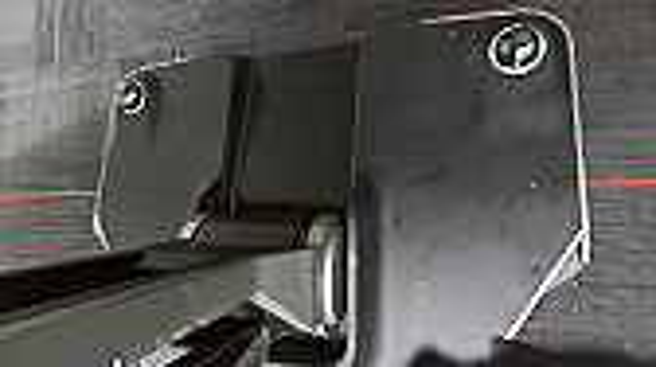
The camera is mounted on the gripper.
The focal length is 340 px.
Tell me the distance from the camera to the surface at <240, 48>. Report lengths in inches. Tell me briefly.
32.1 inches from the camera.
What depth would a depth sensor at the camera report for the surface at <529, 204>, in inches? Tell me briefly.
Roughly 13.6 inches from the viewpoint.
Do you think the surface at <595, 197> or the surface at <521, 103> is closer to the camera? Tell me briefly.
the surface at <521, 103>
